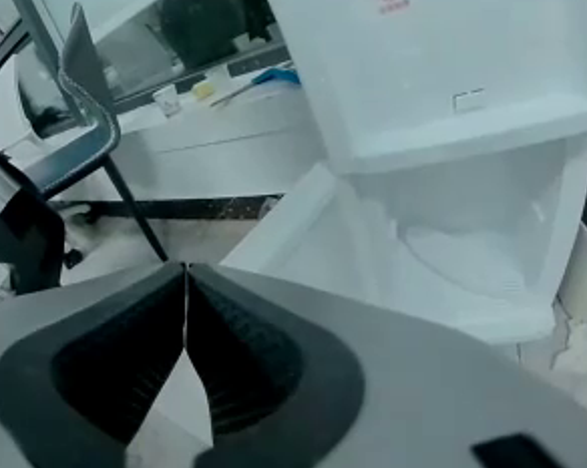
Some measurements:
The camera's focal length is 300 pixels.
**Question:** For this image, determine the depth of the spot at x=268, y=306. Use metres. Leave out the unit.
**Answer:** 0.088

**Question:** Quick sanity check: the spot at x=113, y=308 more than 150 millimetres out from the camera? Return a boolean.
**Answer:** false

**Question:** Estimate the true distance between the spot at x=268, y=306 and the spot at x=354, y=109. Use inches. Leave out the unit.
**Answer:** 10.0

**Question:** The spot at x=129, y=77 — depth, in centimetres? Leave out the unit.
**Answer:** 120.4

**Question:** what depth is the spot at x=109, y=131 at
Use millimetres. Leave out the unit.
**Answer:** 665

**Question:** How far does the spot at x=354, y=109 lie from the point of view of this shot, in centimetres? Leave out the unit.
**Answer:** 28.9

